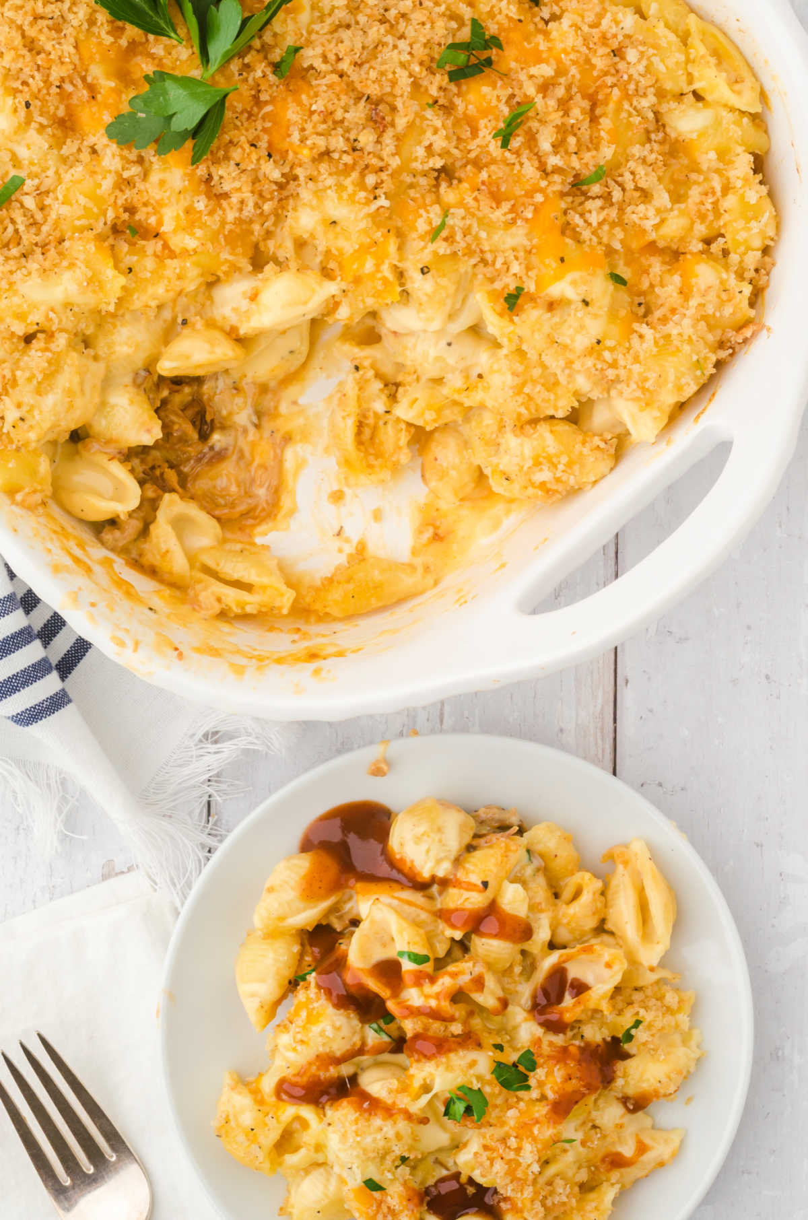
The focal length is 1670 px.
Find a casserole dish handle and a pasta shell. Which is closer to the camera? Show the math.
Casserole dish handle: pixel (651, 572), depth ≈ 43.0 cm
Pasta shell: pixel (640, 904), depth ≈ 49.6 cm
Compare the depths: 43.0 < 49.6
Answer: casserole dish handle
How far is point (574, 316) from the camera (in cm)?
43.7
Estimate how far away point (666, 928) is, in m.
0.486
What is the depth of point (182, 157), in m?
0.427
